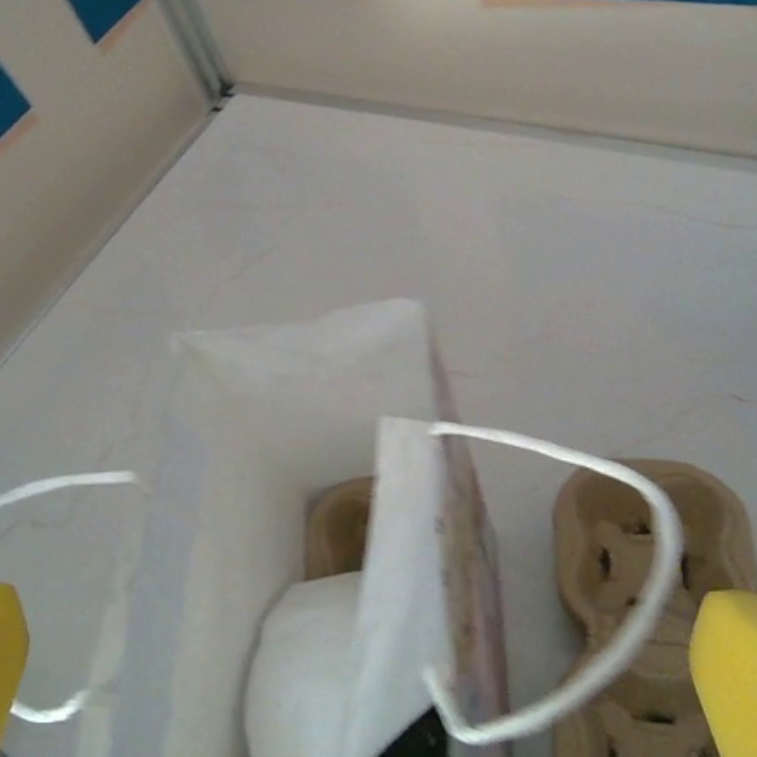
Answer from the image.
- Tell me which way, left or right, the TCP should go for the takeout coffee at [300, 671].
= left
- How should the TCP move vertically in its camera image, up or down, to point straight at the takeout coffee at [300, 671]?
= down
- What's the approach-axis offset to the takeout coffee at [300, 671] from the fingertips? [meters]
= 0.132
